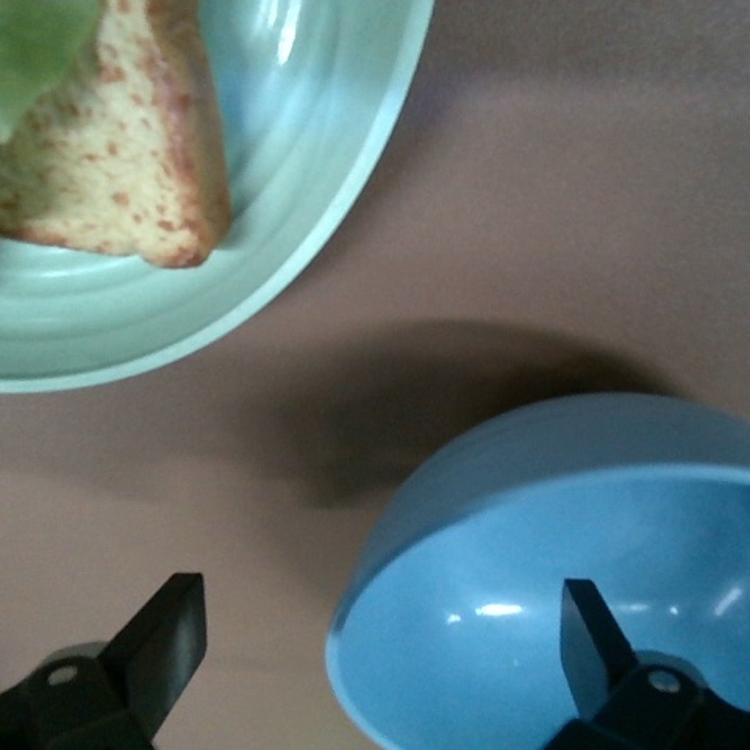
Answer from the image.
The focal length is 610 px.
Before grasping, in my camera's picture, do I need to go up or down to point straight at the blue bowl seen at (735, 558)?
up
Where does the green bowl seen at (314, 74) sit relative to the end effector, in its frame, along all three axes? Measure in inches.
0.4 in left, 4.8 in up, 1.7 in back
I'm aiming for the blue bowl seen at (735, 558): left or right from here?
right
